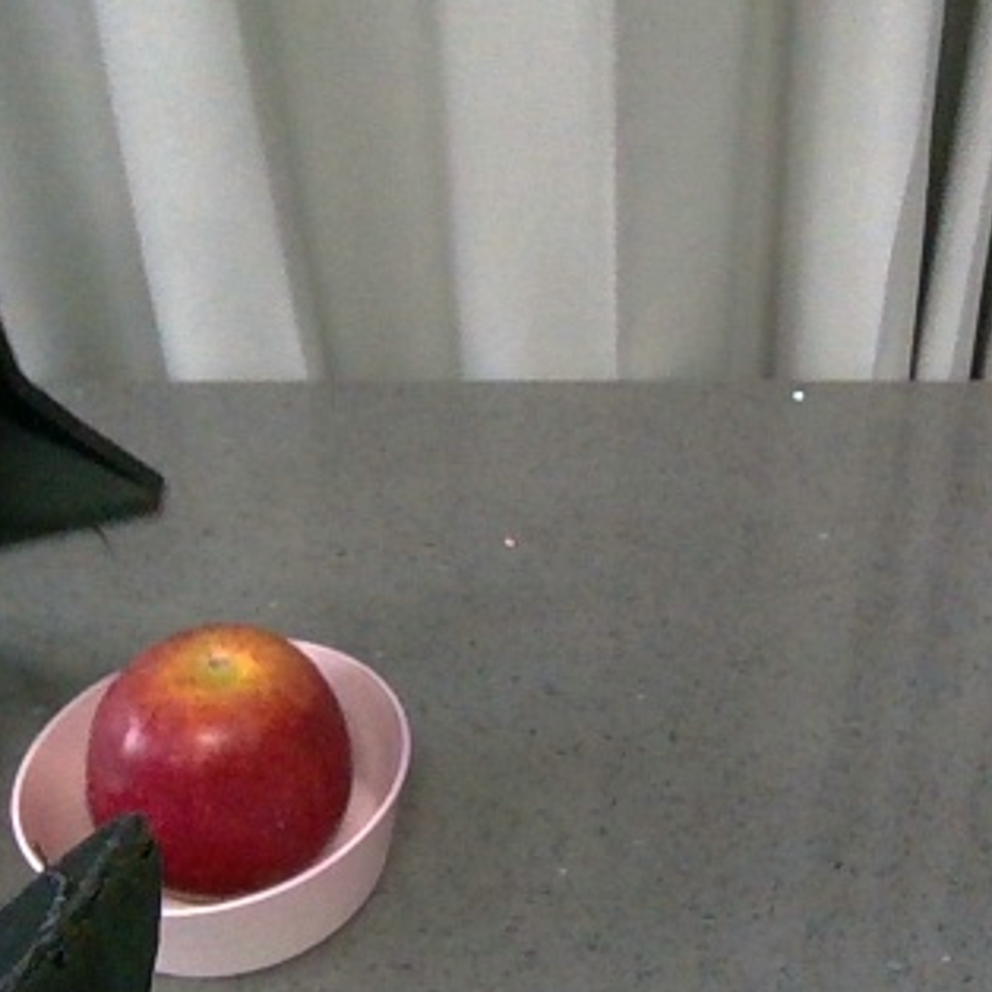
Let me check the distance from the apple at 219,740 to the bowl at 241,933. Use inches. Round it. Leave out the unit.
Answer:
2
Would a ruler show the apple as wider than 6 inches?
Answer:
no
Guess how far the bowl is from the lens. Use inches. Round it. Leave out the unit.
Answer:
14
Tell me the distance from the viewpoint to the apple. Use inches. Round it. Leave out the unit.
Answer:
14
